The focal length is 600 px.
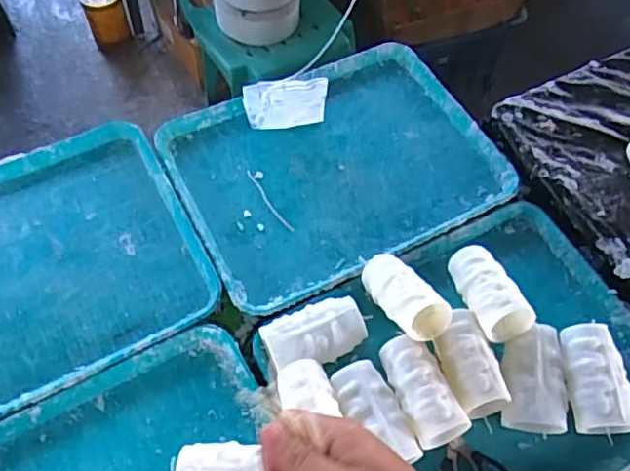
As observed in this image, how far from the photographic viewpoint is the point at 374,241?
815mm

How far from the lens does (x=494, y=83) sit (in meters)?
1.86

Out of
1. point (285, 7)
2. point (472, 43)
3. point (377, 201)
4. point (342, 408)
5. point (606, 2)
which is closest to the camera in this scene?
point (342, 408)

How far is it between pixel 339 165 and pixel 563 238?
324 millimetres

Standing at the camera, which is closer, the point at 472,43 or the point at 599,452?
the point at 599,452

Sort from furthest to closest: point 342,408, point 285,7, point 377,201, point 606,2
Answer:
point 606,2
point 285,7
point 377,201
point 342,408

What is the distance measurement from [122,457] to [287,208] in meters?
0.38

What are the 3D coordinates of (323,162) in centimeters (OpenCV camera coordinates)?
(1.2, -10.7, 87.8)

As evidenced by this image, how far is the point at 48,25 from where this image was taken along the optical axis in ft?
6.55

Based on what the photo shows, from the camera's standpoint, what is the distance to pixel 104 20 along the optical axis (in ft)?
6.15

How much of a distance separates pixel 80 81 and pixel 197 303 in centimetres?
136.4

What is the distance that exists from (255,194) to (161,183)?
0.427 ft

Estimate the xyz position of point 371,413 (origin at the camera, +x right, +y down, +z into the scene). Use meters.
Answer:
(0.060, 0.191, 0.643)

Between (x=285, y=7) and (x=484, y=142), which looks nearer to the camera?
(x=484, y=142)

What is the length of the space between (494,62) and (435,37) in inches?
13.48

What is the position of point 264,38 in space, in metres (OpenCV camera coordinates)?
(-0.122, -0.478, 1.456)

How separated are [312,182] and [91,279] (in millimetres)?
324

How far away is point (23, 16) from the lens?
6.587 feet

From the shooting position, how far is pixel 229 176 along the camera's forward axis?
857 mm

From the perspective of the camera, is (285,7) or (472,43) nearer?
(285,7)

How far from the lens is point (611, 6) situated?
6.623 feet

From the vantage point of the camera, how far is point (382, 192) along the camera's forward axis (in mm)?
854

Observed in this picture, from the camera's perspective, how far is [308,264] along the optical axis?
795 millimetres
